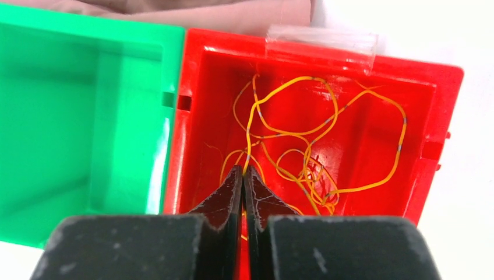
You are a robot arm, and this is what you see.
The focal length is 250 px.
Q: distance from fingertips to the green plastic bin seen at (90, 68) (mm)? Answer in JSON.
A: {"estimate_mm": 153}
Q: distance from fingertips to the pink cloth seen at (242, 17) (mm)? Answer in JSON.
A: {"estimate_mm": 92}
